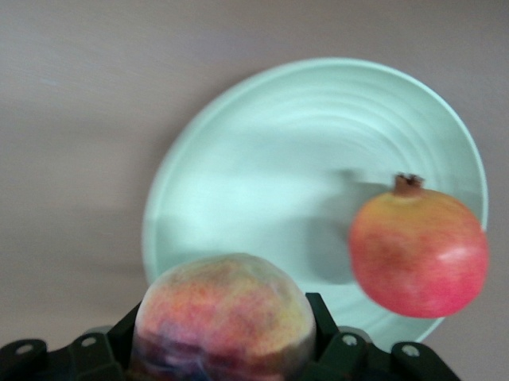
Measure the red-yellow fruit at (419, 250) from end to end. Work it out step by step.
Real size ≈ 7.6 cm
Edges: (385, 308), (451, 197)
Size in pixels = √((451 − 385)² + (308 − 197)²) = 129 px
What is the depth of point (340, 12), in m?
0.191
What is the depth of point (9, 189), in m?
0.190
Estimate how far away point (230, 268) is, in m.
0.120
